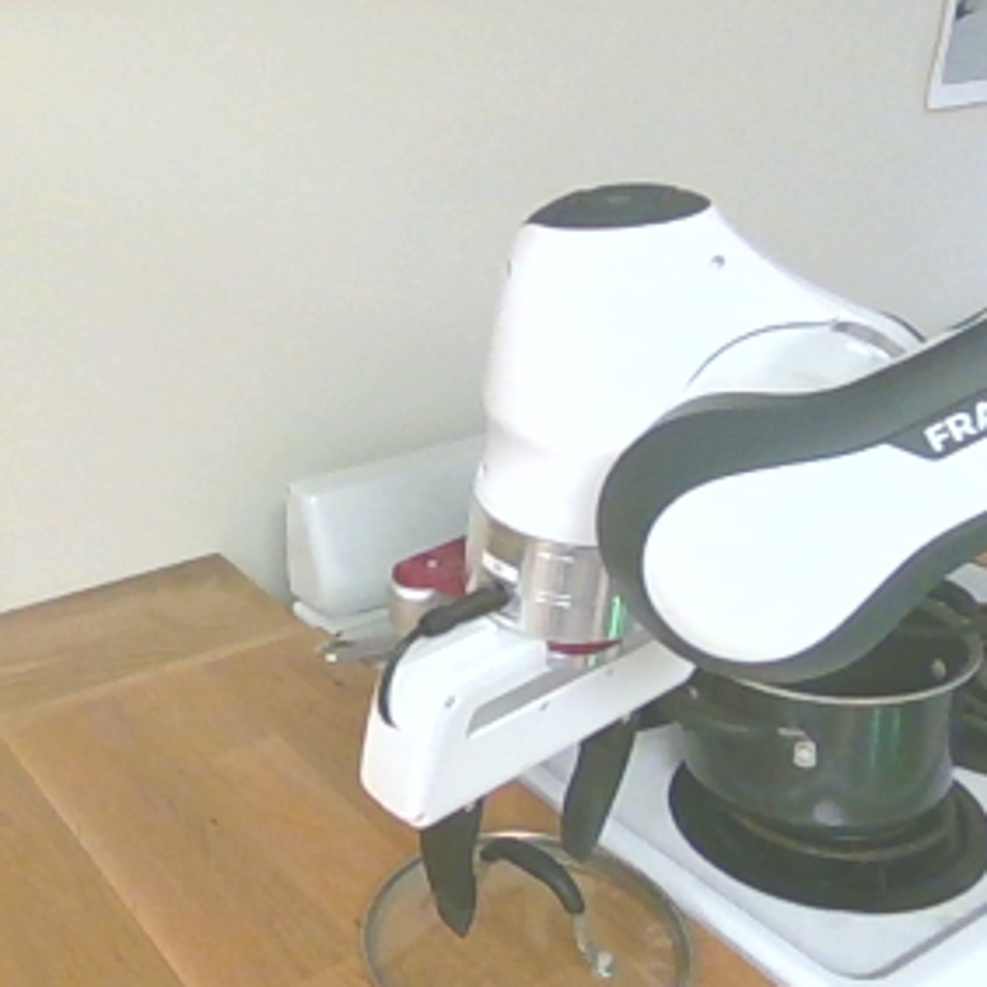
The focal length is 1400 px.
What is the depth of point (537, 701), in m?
0.608
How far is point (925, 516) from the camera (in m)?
0.414
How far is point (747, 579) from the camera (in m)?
0.432
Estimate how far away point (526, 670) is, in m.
0.592
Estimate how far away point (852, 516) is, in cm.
41.9
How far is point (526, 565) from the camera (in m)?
0.569
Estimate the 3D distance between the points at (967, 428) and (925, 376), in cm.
1.9
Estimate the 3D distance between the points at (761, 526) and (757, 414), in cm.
3.5
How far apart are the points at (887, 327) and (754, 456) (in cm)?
13.1
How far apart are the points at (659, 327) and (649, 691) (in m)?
0.218
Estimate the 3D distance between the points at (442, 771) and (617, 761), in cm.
14.7
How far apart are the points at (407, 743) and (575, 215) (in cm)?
21.9
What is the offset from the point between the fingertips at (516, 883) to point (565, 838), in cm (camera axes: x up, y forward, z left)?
1.8, 2.4, -2.9
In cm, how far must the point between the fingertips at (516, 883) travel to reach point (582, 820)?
4.7
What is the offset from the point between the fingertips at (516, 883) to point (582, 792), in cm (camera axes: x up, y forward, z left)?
4.5, 0.4, -3.4
